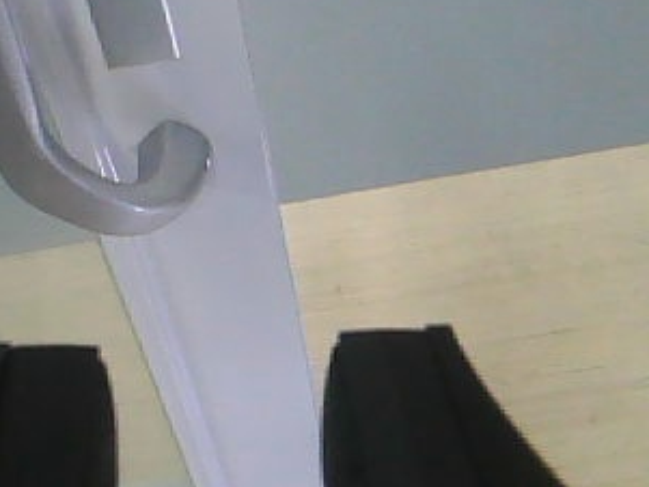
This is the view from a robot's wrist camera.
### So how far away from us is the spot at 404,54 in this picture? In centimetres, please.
The spot at 404,54 sits about 156.2 centimetres away.

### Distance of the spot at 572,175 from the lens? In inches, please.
Around 54.3 inches.

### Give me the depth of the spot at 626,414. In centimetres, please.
Its depth is about 116.7 centimetres.

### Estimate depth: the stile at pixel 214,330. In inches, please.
The depth is 19.8 inches.

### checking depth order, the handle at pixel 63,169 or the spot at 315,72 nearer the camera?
The handle at pixel 63,169, I think.

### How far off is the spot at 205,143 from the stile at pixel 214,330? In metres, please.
Somewhere around 0.123 metres.

